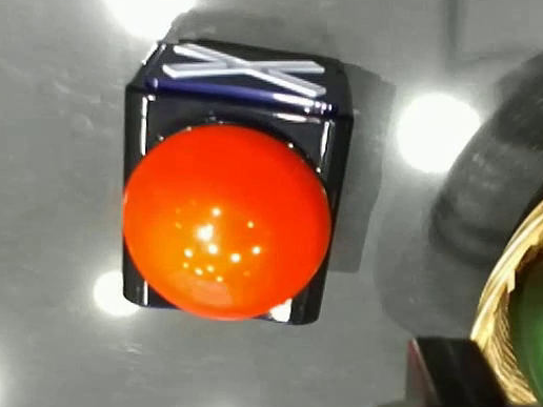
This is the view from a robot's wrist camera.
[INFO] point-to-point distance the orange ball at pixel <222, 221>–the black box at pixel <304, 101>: 6.3cm
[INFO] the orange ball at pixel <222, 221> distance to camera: 30.6cm
